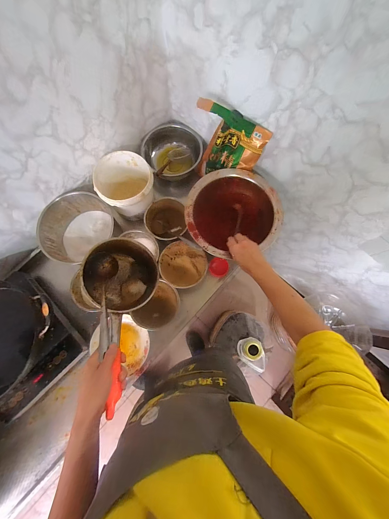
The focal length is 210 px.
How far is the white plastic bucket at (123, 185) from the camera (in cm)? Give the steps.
Edges: (126, 150), (126, 218)
Real span ≈ 23.5 cm
Span in pixels = 218 − 150 = 68 px
Depth = focal length × real span ÷ span in pixels = 210 × 23.5 ÷ 68 = 72.6 cm
